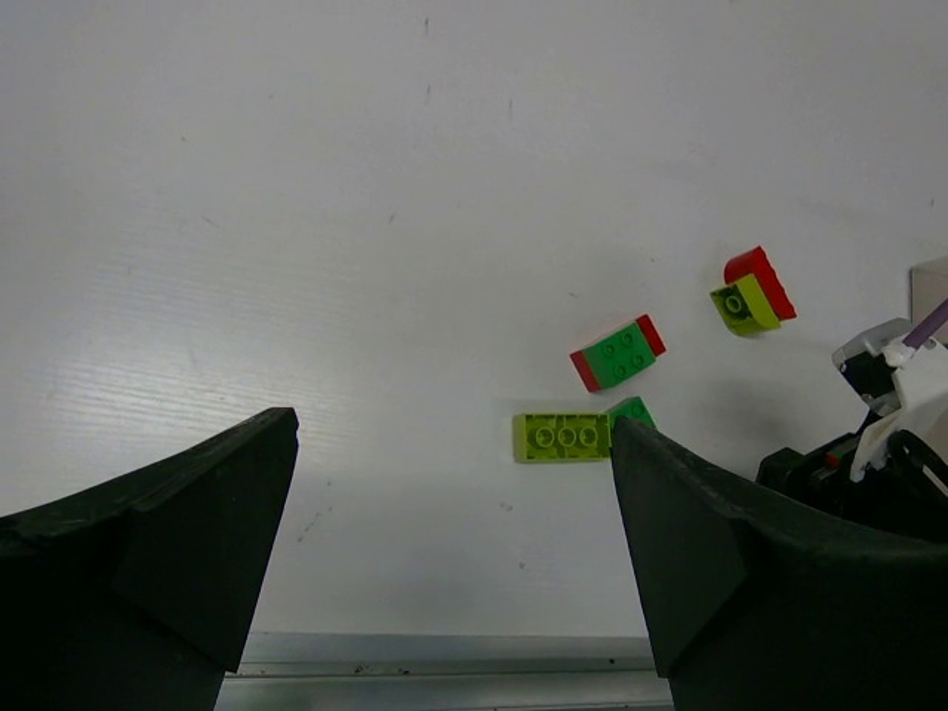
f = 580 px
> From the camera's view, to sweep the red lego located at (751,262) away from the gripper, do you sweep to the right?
yes
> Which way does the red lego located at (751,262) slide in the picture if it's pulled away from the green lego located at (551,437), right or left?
right
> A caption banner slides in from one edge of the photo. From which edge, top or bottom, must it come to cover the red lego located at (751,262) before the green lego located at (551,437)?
top
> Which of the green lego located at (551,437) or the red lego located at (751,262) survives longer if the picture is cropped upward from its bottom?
the red lego
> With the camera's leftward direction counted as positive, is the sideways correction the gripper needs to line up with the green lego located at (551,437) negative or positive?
negative
